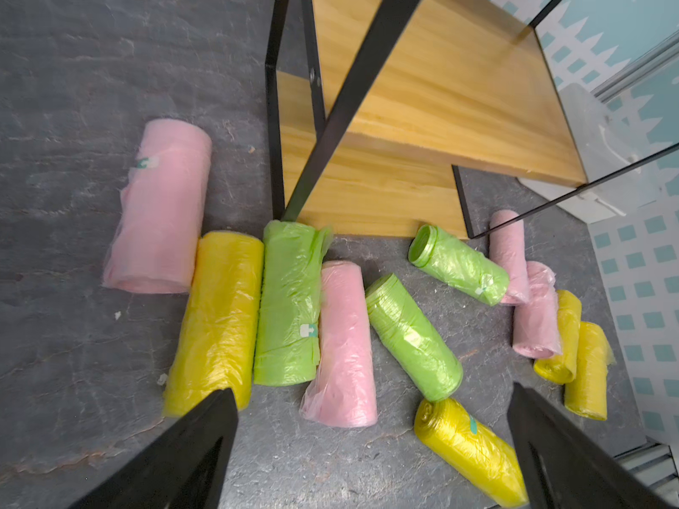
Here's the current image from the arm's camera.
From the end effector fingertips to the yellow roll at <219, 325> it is seven inches.
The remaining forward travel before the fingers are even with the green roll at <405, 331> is six inches.
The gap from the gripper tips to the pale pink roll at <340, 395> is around seven inches.
